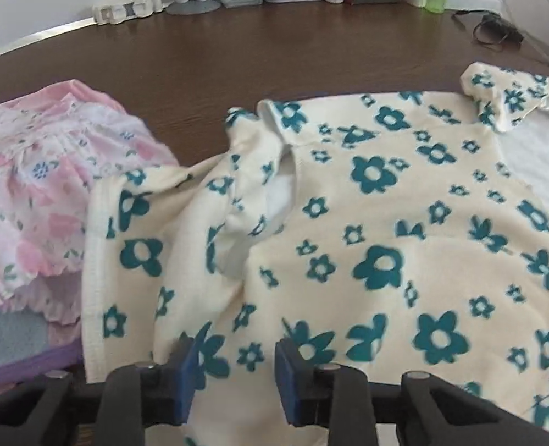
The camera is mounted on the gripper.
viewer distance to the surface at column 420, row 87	374 millimetres
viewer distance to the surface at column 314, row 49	429 millimetres
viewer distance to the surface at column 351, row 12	536 millimetres
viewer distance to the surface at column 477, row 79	329 millimetres
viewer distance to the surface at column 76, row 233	186 millimetres
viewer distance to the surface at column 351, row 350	170 millimetres
